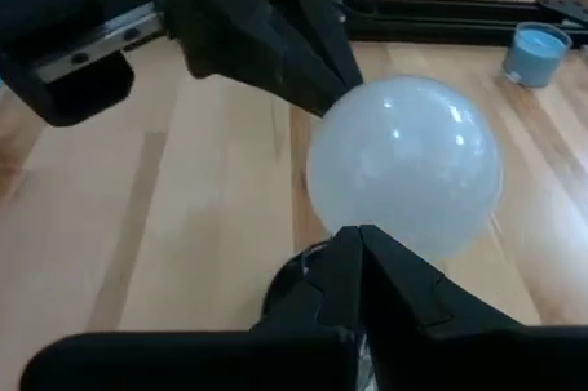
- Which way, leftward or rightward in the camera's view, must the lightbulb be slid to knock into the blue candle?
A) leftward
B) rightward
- B
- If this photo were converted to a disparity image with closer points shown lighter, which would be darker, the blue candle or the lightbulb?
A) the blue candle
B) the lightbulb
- A
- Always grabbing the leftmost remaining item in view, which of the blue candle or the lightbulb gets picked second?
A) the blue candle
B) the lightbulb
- A
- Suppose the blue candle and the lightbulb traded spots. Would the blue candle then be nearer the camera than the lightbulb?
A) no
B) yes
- B
